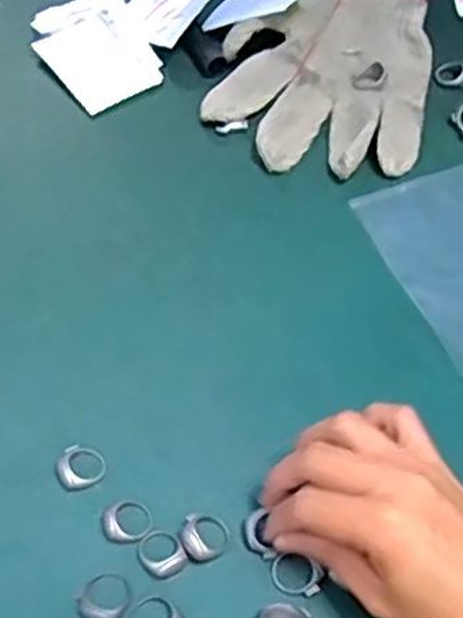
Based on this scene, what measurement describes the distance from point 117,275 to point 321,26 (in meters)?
0.256

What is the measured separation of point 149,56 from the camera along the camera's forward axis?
22.22 inches

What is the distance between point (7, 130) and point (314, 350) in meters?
0.251

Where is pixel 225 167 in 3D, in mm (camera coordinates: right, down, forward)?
(-4, -91, 518)

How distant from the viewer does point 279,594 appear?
358 millimetres

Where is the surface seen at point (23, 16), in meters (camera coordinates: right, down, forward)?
(-0.152, -0.212, 0.591)

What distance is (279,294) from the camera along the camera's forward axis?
0.466 m

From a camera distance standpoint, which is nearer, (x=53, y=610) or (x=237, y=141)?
(x=53, y=610)

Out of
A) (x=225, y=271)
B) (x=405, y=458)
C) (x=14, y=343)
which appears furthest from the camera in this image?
(x=225, y=271)

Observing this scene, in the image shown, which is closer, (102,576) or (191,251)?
(102,576)

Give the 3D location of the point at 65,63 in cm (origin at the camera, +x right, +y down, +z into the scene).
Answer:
(-11.5, -17.0, 56.0)

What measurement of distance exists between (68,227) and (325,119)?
18.8 centimetres

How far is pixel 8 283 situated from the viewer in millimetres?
450

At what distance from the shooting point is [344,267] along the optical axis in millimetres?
476

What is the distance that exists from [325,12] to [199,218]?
0.687ft

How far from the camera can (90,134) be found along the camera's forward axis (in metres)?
0.527

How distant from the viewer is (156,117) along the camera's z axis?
0.544 metres

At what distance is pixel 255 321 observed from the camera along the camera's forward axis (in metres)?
0.453

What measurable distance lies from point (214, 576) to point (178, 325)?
0.146m

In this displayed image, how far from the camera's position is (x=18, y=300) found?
1.455ft

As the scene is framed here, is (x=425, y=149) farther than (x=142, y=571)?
Yes

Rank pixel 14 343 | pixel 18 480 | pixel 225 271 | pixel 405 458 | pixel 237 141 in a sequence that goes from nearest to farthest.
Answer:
pixel 405 458 → pixel 18 480 → pixel 14 343 → pixel 225 271 → pixel 237 141

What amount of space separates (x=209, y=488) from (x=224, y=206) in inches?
7.40
